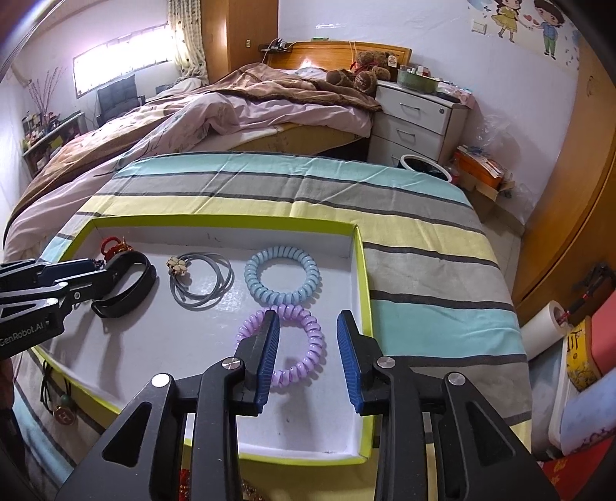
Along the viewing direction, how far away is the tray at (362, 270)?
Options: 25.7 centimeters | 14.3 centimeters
14.3 centimeters

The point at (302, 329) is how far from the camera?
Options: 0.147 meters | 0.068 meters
0.147 meters

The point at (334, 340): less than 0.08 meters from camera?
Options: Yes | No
No

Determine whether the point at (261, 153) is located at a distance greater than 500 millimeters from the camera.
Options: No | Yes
No

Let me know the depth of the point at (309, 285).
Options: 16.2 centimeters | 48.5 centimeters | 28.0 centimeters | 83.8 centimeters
16.2 centimeters

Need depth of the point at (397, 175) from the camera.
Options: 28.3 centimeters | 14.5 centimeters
28.3 centimeters

